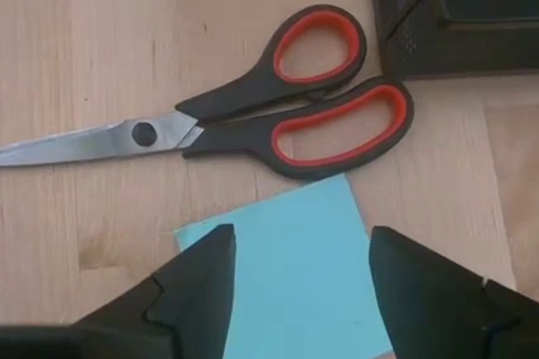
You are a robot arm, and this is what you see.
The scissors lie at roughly 177 millimetres from the camera.
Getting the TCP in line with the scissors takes 40 millimetres left and 16 millimetres up.
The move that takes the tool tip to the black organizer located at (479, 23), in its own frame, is 69 millimetres right, 59 millimetres up and 65 millimetres forward.
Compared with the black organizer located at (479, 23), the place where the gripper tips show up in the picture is lower.
